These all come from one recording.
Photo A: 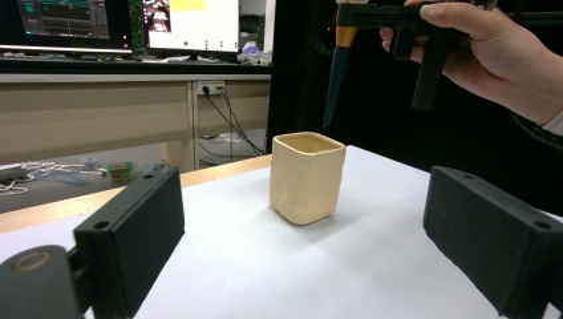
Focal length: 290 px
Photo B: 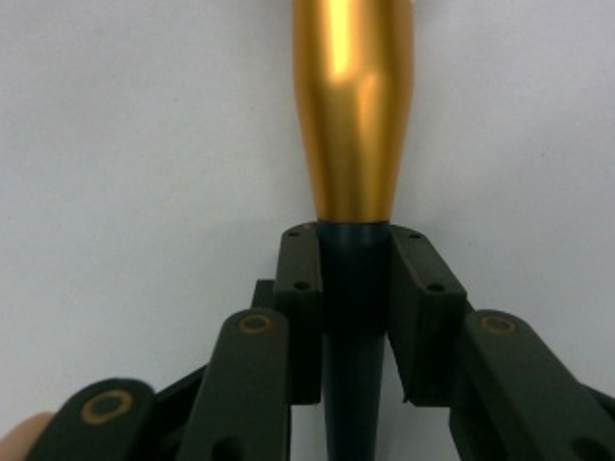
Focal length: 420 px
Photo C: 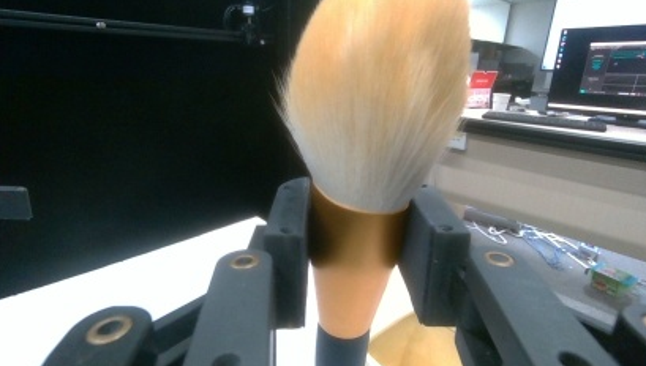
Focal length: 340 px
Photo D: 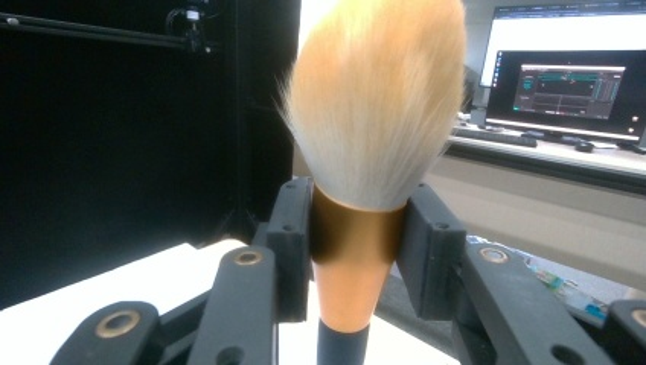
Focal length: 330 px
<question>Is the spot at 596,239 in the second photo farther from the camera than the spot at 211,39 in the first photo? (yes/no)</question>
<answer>No</answer>
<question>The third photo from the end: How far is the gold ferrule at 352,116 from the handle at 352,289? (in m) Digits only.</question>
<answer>0.03</answer>
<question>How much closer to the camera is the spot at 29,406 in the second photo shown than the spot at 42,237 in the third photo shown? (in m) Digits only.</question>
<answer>0.89</answer>
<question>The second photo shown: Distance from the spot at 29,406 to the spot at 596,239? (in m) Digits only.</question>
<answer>0.21</answer>
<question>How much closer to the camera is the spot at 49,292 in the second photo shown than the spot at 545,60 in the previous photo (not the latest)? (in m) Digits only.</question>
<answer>3.46</answer>
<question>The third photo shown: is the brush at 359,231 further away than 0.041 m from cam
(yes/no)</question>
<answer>Yes</answer>
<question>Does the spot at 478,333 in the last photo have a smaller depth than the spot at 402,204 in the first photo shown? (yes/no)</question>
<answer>Yes</answer>
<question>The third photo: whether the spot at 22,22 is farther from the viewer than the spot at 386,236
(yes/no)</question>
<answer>Yes</answer>
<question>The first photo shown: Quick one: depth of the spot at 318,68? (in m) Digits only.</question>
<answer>1.45</answer>
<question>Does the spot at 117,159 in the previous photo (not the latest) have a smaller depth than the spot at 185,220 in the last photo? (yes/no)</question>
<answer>Yes</answer>
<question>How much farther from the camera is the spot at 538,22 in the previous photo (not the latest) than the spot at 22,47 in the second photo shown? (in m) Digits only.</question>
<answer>3.44</answer>
